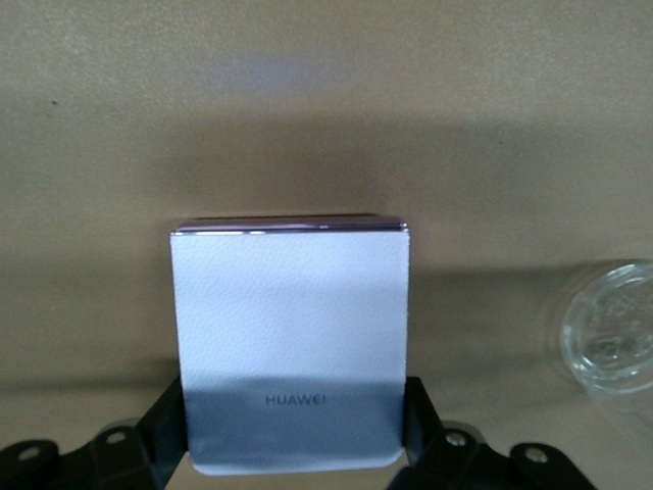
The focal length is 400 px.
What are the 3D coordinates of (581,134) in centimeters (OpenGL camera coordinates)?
(8.9, 4.0, -13.9)

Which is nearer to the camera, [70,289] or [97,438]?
[97,438]

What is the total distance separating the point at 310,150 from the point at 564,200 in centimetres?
9.7

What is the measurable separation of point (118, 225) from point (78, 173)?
0.065 feet

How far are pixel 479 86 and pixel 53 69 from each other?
13.0 centimetres

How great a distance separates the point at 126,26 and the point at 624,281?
0.662 feet

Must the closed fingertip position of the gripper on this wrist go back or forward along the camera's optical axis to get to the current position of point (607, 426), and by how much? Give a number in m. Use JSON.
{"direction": "forward", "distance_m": 0.025}

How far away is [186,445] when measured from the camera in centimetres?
14.1

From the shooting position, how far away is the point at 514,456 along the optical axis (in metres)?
0.099

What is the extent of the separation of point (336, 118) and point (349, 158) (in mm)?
14

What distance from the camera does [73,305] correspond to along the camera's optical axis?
0.138 meters

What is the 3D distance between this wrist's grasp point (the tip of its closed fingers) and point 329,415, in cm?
3.7

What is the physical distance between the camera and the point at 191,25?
0.374 feet

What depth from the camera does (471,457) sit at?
100 mm

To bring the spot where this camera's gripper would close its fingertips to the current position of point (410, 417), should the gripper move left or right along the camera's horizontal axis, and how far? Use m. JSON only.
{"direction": "right", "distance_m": 0.038}

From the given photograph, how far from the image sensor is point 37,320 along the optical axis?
139 mm

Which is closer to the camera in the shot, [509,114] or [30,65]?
[30,65]

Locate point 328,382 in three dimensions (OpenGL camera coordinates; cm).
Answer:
(0.0, -4.4, -12.7)

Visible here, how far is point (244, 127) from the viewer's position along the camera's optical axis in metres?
0.125

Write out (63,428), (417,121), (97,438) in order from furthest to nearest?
(63,428)
(417,121)
(97,438)

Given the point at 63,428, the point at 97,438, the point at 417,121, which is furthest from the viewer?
the point at 63,428

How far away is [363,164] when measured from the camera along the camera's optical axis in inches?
5.26

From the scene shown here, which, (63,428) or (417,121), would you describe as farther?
(63,428)

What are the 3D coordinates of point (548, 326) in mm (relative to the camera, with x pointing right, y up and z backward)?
(92, -33, -165)

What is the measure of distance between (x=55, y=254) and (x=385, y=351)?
0.115 m

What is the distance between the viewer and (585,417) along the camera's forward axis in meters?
0.185

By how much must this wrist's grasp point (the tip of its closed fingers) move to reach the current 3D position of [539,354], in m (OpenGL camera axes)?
(0.102, 0.013, -0.005)
